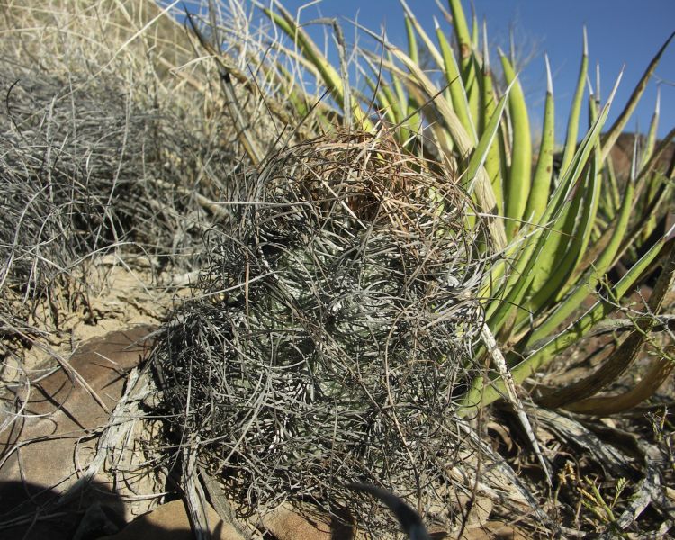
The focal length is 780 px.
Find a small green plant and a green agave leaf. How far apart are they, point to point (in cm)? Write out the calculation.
Small green plant: pixel (602, 502), depth ≈ 41.7 cm
Green agave leaf: pixel (517, 155), depth ≈ 58.2 cm
Offset in the image plane ≈ 21.2 cm
Depth offset = 58.2 - 41.7 = 16.5 cm
Distance = √(offset in the image plane² + depth offset²) = √(21.2² + 16.5²) = 26.9 cm
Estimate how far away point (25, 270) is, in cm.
51.5
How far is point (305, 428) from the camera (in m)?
0.425
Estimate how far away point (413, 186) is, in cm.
45.2
